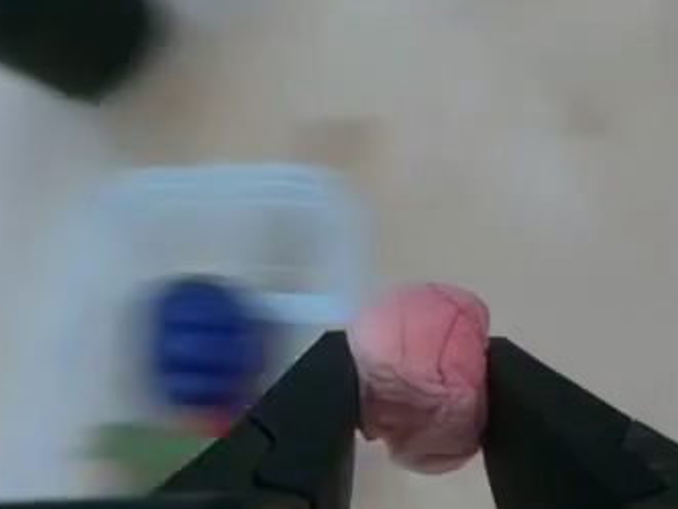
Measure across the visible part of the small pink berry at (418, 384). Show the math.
Physical span: about 2.8 cm
Opposite edges: (418, 284), (418, 471)
Span in the image = 471 - 284 = 187 px
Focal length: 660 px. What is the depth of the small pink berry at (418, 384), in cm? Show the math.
Distance = focal length * physical span / span in the image = 660 * 2.8 / 187 = 9.9 cm
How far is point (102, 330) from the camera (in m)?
0.30
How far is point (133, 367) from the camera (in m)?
0.28
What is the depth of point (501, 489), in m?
0.09
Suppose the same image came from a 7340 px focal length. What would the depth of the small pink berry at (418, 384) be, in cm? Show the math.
Distance = focal length * physical span / span in the image = 7340 * 2.8 / 187 = 109.9 cm
